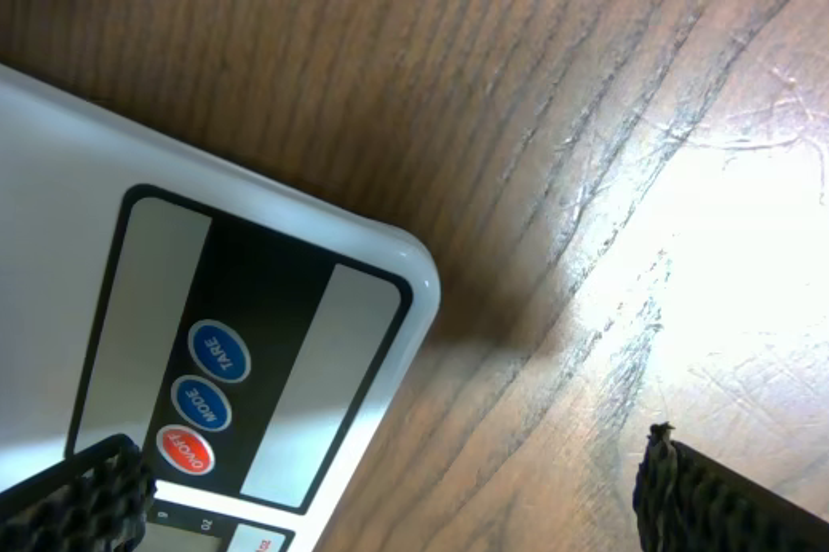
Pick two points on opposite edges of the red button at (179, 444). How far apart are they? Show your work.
Actual span ≈ 1.5 cm
Edges: (159, 430), (212, 469)
Span in the image = √((212 − 159)² + (469 − 430)²) = 66 px
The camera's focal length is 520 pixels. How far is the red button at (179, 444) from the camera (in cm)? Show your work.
Distance = focal length × actual span ÷ span in the image = 520 × 1.5 ÷ 66 = 11.8 cm
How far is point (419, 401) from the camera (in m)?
0.131
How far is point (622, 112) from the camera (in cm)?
10.3
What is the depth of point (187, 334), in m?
0.102
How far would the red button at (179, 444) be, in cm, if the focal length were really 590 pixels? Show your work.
Distance = focal length × actual span ÷ span in the image = 590 × 1.5 ÷ 66 = 13.4 cm
